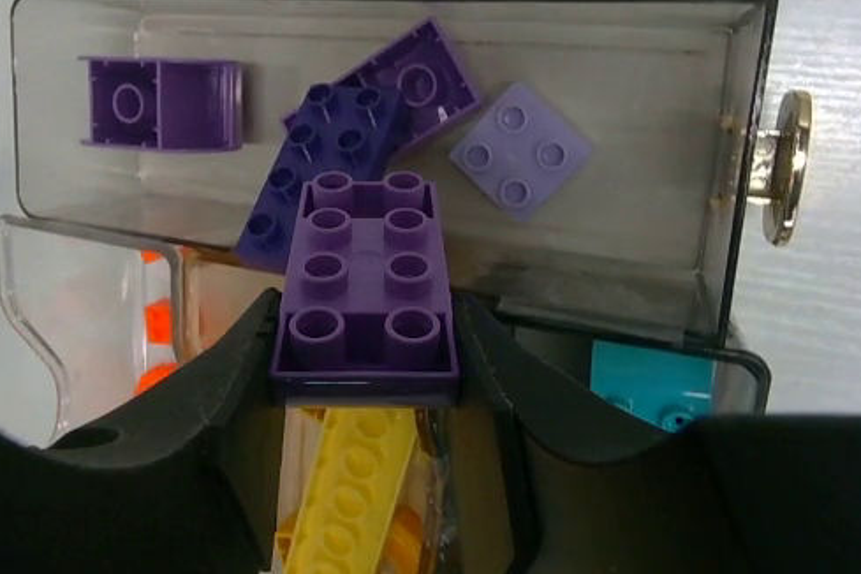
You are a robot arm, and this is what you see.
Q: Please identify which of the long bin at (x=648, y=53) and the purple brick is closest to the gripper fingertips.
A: purple brick
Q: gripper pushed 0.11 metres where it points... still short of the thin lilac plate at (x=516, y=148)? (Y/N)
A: N
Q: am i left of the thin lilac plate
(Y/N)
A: Y
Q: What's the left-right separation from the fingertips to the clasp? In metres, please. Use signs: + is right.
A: 0.101
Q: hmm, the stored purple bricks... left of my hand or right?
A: left
